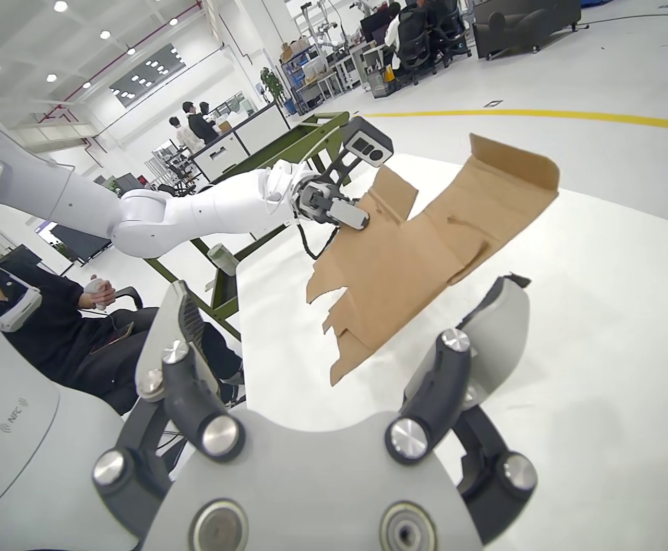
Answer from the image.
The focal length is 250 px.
**Question:** Which is nearer to us in this shot, the seated person at x=68, y=324 or pixel x=148, y=432?
**Answer:** pixel x=148, y=432

**Question:** Which is nearer to us in this shot, pixel x=101, y=55 or pixel x=454, y=37?
**Answer:** pixel x=454, y=37

**Question:** Which is nearer to us in this shot, pixel x=149, y=400 or pixel x=134, y=524?
**Answer:** pixel x=134, y=524

**Question:** Which is nearer to us in this shot, pixel x=109, y=94 or pixel x=131, y=370?
**Answer:** pixel x=131, y=370

**Question:** how far is it the seated person at x=68, y=324 to pixel x=109, y=94
**Answer:** 650.2 centimeters

